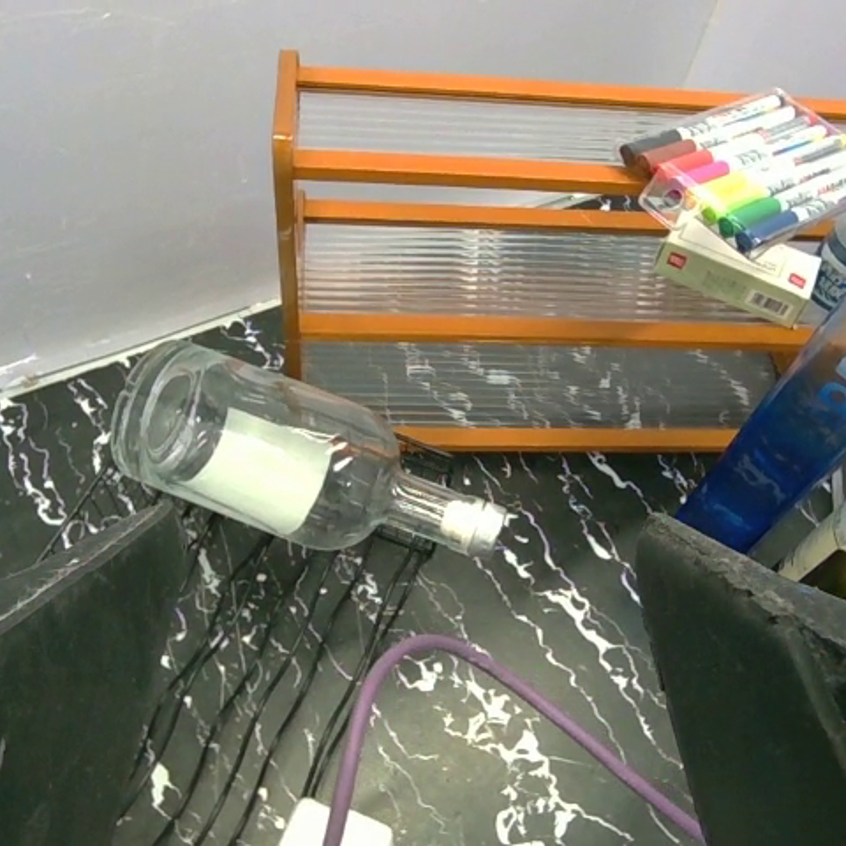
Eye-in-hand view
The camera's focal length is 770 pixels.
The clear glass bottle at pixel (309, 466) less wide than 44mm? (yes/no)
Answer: no
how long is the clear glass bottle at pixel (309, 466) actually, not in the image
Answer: 231mm
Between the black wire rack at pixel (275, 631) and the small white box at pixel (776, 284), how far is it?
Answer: 447mm
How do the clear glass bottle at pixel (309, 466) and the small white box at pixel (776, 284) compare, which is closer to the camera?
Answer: the clear glass bottle
